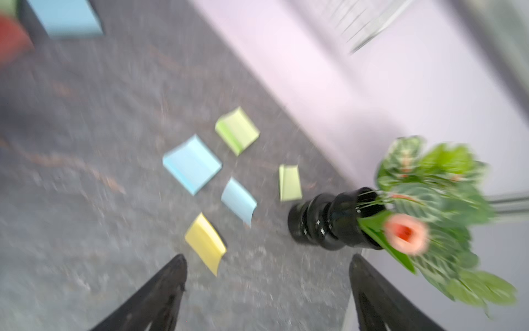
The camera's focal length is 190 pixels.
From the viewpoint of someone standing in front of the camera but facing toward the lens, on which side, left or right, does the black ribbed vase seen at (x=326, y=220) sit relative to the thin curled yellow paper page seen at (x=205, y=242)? Left
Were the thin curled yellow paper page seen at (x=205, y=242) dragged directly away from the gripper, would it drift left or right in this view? Left
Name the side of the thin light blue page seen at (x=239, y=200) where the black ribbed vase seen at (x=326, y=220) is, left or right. Right
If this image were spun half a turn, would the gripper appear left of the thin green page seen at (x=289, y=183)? No
